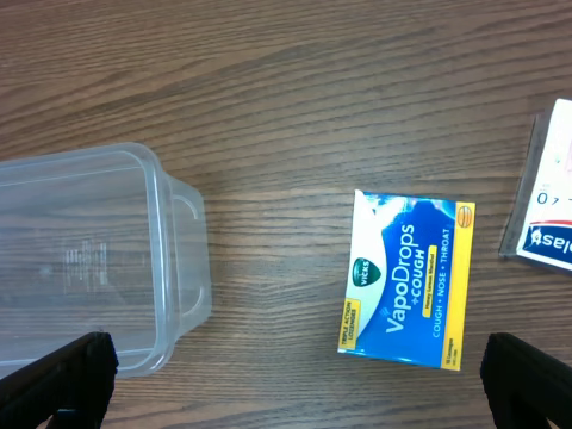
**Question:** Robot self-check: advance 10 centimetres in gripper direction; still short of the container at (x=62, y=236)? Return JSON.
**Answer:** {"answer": true}

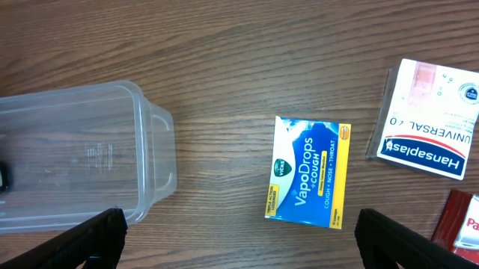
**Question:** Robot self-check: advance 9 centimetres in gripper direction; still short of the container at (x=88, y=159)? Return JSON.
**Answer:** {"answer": true}

